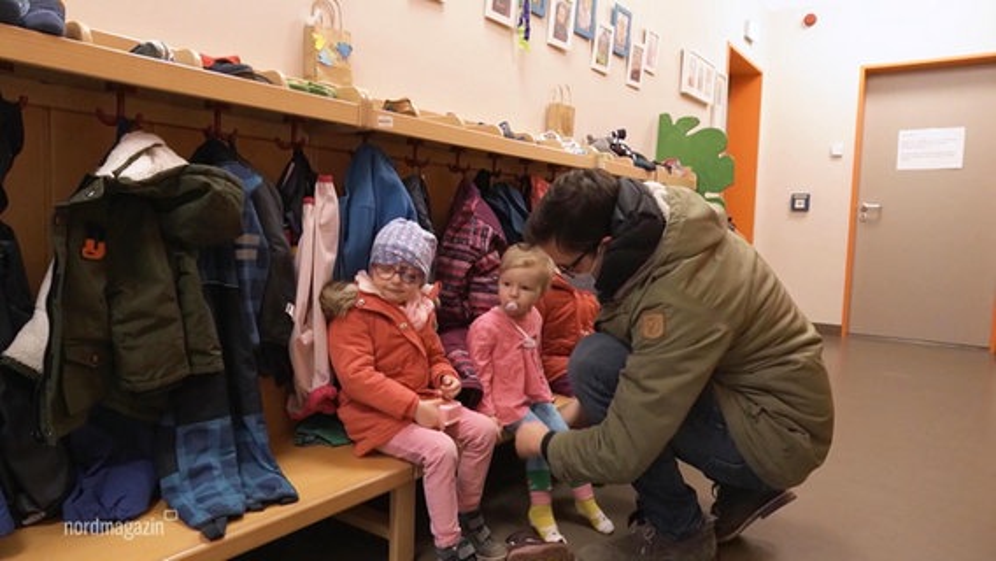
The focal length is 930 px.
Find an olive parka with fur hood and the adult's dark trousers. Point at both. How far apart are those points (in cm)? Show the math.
Olive parka with fur hood: at (700, 349), depth ≈ 201.3 cm
Adult's dark trousers: at (684, 444), depth ≈ 227.8 cm
Offset across the image ≈ 25.3 cm
Depth offset = 227.8 - 201.3 = 26.5 cm
Total distance = √(offset across the image² + depth offset²) = √(25.3² + 26.5²) = 36.6 cm
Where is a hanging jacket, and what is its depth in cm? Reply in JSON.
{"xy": [132, 279], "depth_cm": 190.4}
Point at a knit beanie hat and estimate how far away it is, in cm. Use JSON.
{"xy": [404, 246], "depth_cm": 237.9}
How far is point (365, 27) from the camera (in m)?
2.889
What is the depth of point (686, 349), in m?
2.013
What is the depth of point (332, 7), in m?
2.764
